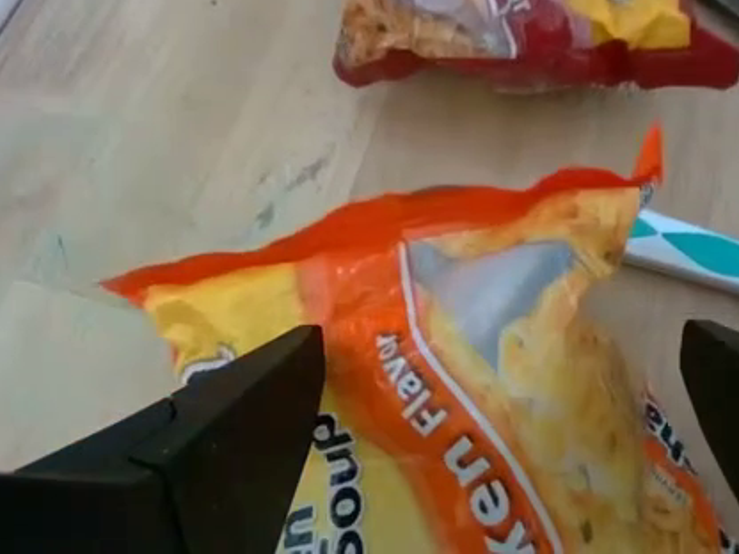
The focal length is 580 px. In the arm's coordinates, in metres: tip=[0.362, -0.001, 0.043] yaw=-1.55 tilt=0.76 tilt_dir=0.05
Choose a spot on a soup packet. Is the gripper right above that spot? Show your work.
Soup packet: pixel (476, 357)
Where the gripper would land: (498, 340)
Error right in the picture ~ -0.004 m
Error up in the picture ~ -0.005 m
Picture right, in the arm's axes = (cos(yaw), sin(yaw)) = (cos(-1.55), sin(-1.55)) = (0.021, -1.000)
Picture up, in the arm's axes = (-sin(yaw), cos(yaw)) = (1.000, 0.021)
Move = error right * picture right + error up * picture up = -0.004 * (0.021, -1.000) + (-0.005) * (1.000, 0.021) = (-0.005, 0.004) m
New position = tip + move = (0.362, -0.001) + (-0.005, 0.004) = (0.357, 0.003) m
Length of the move = sqrt((-0.005)**2 + 0.004**2) = 0.006 m
Lined up (within 0.02 m)? 0.006 < 0.02, so yes
